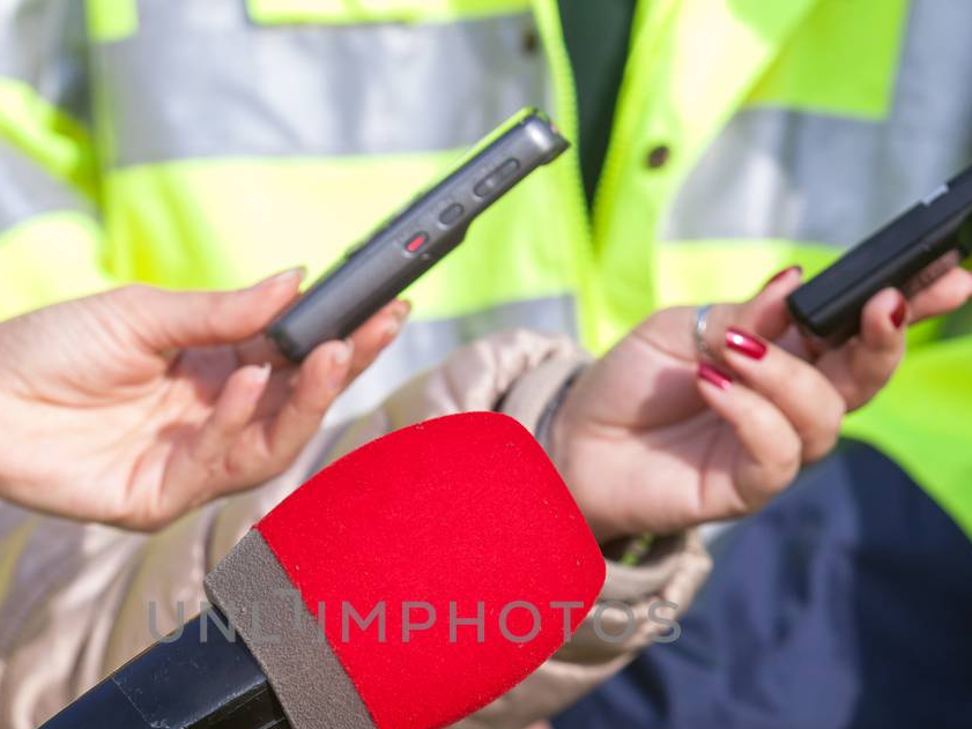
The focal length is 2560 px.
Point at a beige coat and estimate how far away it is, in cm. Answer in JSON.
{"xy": [141, 582], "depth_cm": 86.5}
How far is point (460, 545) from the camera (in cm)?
59.5
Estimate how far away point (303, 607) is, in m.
0.576
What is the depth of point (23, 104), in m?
1.056
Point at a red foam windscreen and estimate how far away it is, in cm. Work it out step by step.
Position in the image: (438, 564)
Opposite edges: (327, 634), (564, 486)
Span in pixels = sqrt((564 - 327)^2 + (634 - 486)^2) = 279 px
Actual span: about 6.5 cm
Distance from the camera = focal length * actual span / span in pixels = 2560 * 6.5 / 279 = 59.6 cm
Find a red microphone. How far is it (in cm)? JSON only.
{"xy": [259, 674], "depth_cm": 57.9}
